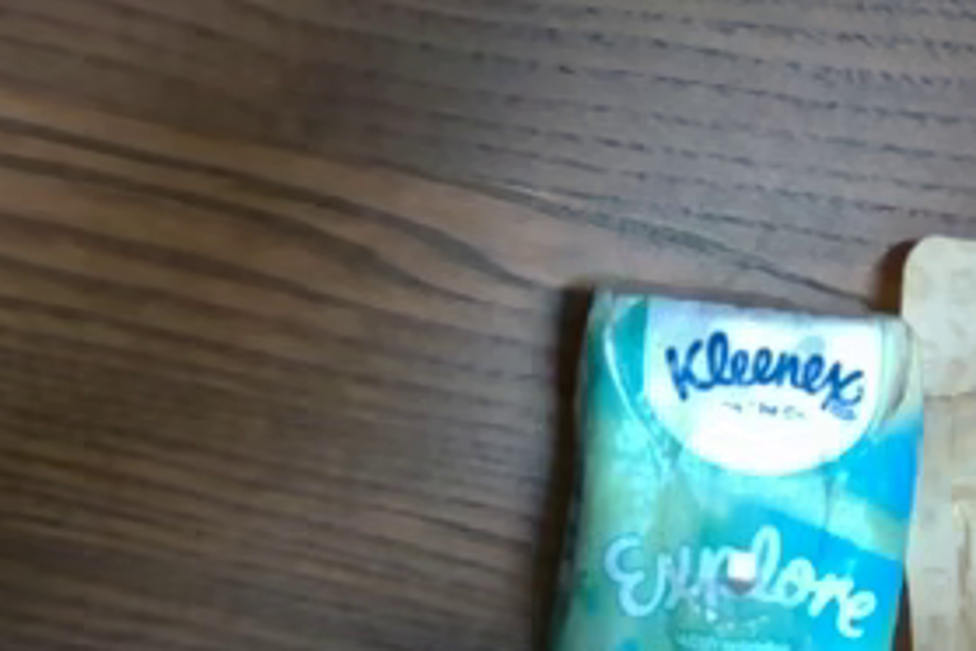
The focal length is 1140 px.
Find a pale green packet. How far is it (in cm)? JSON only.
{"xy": [746, 404], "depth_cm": 16.9}
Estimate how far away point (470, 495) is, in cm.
19.6
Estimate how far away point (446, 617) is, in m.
0.199
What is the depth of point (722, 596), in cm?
17.2
